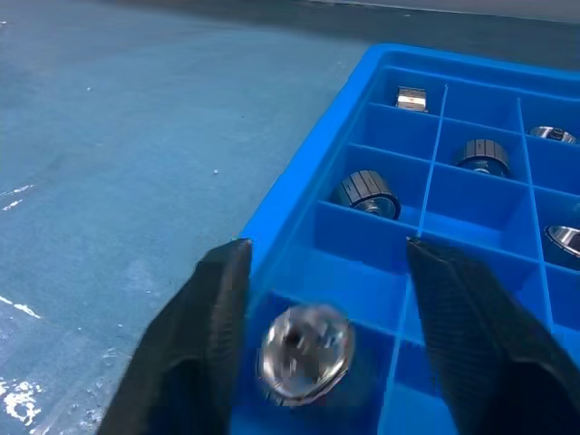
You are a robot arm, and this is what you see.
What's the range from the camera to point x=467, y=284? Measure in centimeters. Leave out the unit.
7.2
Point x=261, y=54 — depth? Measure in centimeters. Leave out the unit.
42.1
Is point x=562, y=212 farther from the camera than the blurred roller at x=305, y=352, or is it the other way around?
point x=562, y=212
